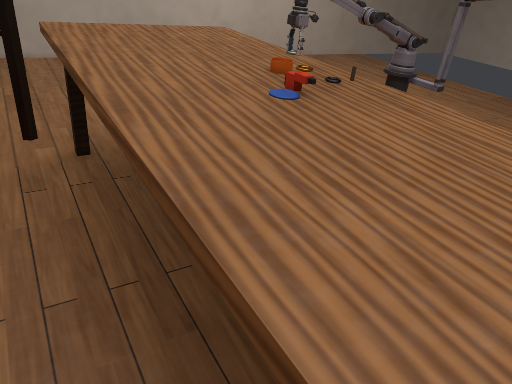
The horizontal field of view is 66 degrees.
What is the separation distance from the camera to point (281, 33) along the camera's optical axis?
6.824 metres

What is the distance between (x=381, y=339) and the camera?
53.5 cm

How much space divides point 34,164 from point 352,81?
2.112 meters

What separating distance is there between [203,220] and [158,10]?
5702 millimetres

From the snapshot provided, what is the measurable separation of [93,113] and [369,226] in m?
3.363

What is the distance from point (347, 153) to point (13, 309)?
144.0cm

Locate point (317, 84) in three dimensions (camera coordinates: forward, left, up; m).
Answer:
(1.755, -0.273, 0.477)

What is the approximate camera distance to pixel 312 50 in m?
7.327

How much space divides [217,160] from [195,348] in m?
0.872

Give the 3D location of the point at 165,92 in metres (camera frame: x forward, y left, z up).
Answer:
(1.424, 0.326, 0.359)

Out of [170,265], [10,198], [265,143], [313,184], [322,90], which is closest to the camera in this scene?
[313,184]

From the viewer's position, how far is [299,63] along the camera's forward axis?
6.979 ft

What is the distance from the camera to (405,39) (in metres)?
1.911

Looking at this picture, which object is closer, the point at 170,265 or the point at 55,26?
the point at 170,265

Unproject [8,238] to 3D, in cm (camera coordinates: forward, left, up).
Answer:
(195.9, 122.6, -23.0)

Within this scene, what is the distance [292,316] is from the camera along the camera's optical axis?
55.5cm

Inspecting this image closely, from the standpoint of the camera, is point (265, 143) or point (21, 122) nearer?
point (21, 122)

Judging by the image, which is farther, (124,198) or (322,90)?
(124,198)

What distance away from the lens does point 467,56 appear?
8777 millimetres

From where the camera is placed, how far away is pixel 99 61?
1729 millimetres

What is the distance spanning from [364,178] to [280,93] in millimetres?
686

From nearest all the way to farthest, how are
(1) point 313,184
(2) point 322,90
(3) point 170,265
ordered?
(1) point 313,184
(2) point 322,90
(3) point 170,265

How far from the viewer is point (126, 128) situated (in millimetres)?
1094
